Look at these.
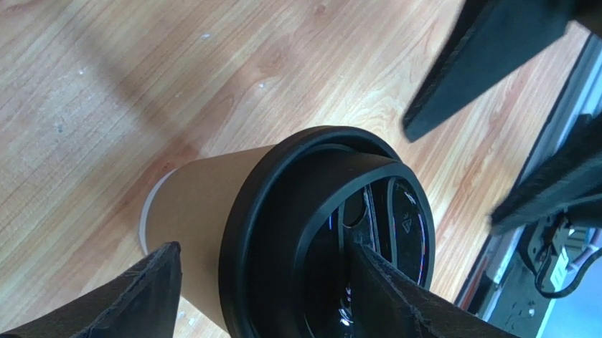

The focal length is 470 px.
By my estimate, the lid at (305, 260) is 13.2 centimetres from the camera.
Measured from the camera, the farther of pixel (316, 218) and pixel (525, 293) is pixel (525, 293).
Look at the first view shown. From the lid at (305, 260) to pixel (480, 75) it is 10.1 centimetres.
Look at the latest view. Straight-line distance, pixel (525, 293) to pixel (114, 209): 42.5 centimetres.
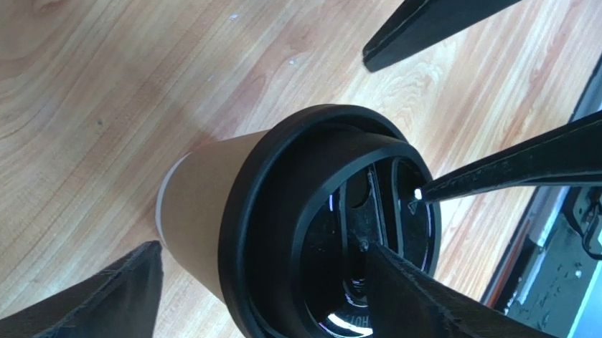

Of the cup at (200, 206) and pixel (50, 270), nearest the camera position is the cup at (200, 206).
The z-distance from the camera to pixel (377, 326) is 13.0 centimetres.
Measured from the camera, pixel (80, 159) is 18.8 centimetres away.
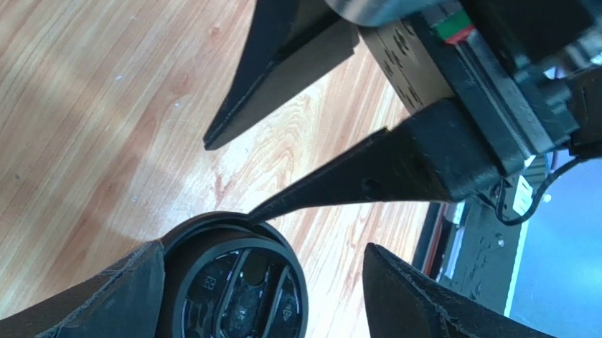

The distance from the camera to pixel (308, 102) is 37.8 centimetres.
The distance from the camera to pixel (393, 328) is 11.4 centimetres.
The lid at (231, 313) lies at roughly 19.2 centimetres from the camera.
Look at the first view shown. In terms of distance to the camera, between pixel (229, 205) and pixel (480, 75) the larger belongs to pixel (480, 75).
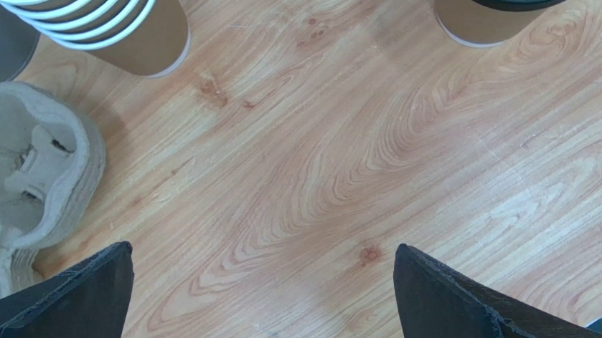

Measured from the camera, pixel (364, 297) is 32.5 centimetres away.
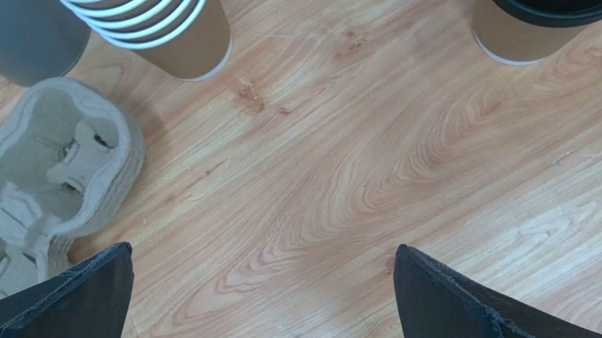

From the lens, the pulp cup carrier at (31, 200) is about 31.7 centimetres away.
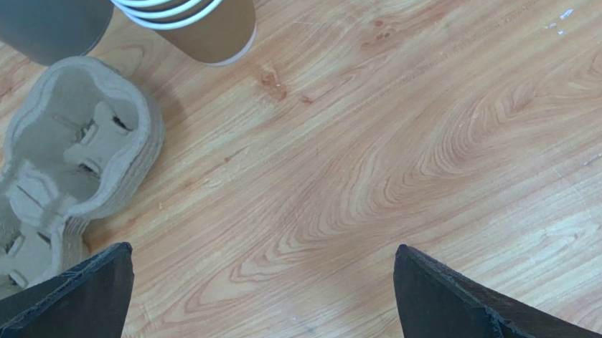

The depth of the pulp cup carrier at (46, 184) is 31.5 centimetres.
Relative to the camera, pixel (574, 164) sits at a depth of 32.1 centimetres.
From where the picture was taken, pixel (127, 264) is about 13.6 centimetres away.
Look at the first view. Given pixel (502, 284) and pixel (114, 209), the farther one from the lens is pixel (502, 284).
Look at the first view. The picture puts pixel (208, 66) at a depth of 23.1 centimetres.
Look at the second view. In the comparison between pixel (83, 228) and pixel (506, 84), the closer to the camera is pixel (83, 228).
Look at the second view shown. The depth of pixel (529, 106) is 41.0 centimetres.
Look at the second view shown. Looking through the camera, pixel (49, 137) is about 18.0 centimetres away.
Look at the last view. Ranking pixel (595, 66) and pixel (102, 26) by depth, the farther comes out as pixel (102, 26).
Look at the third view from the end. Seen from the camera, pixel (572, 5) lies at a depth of 33.8 centimetres.
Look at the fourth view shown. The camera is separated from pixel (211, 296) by 33.7 centimetres.
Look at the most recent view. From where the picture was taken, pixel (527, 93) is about 33.5 centimetres away.
